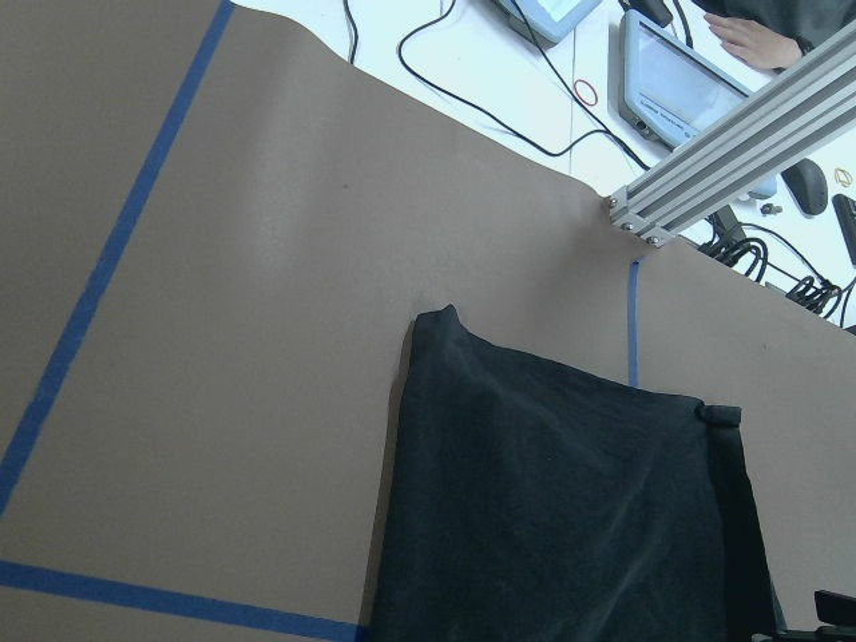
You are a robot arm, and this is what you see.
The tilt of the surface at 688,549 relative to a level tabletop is 2°.
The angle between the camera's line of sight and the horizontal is 53°.
